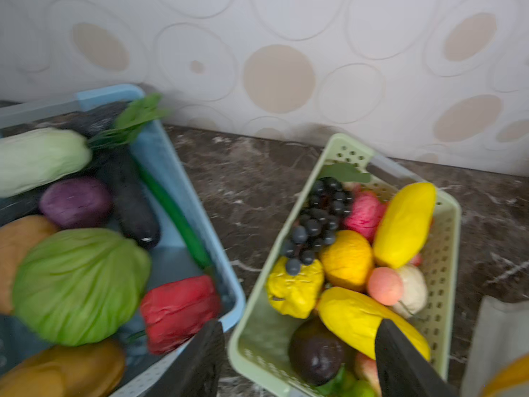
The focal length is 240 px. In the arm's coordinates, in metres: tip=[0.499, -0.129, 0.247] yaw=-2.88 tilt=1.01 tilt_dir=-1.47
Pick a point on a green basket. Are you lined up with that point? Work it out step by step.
Green basket: pixel (444, 236)
Going straight down, the gripper lands at: (248, 343)
Offset right in the image ≈ 0.257 m
Offset up in the image ≈ 0.123 m
Image right, in the arm's axes = (cos(yaw), sin(yaw)) = (cos(-2.88), sin(-2.88)) = (-0.966, -0.259)
Image up, in the arm's axes = (-sin(yaw), cos(yaw)) = (0.259, -0.966)
Move = offset right · image right + offset up · image up = 0.257 · (-0.966, -0.259) + 0.123 · (0.259, -0.966) = (-0.216, -0.185) m
Goal = tip + move = (0.499, -0.129) + (-0.216, -0.185) = (0.283, -0.314) m
Distance to move = √((-0.216)² + (-0.185)²) = 0.284 m
Lined up (within 0.02 m)? 0.284 ≥ 0.02, so no
